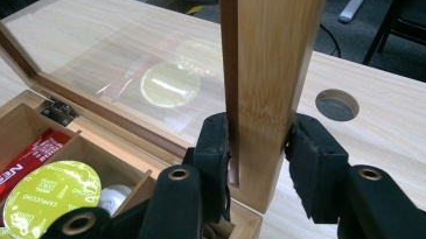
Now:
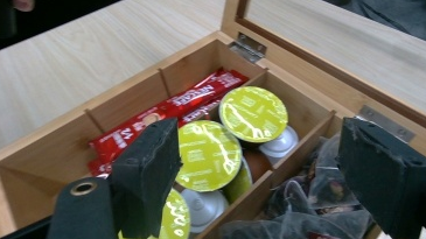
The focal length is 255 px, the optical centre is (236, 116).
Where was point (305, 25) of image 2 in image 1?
[166, 46]
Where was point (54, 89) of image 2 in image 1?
out of view
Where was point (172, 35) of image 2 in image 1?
[8, 88]
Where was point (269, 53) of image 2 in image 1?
[77, 112]
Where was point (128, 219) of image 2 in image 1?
on the gripper
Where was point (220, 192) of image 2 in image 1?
out of view
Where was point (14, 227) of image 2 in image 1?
out of view
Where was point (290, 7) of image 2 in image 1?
[150, 28]
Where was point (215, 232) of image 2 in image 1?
out of view
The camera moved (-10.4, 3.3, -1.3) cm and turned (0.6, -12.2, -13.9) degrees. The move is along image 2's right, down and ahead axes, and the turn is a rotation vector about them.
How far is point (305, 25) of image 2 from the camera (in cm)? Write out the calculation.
Same point in image 1: (166, 46)
Lens distortion: small
Corrected for the turn = (166, 46) rotated by (-0.6, 12.2, 13.9) degrees = (239, 43)
Disparity in x = 239 - 305 = -66 px
Pixels from centre = 239 - 236 = 3 px
Depth = (focal length · move right - pixels from centre · move ahead) / disparity = (255 · (-10.4) - 3 · (-1.3)) / (-66) = (-2652 - (-3.9)) / (-66) = -2648.1 / (-66) = 40.1 cm
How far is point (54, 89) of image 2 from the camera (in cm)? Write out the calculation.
Same point in image 1: out of view, so can't triangulate
Depth ≈ 33.0 cm
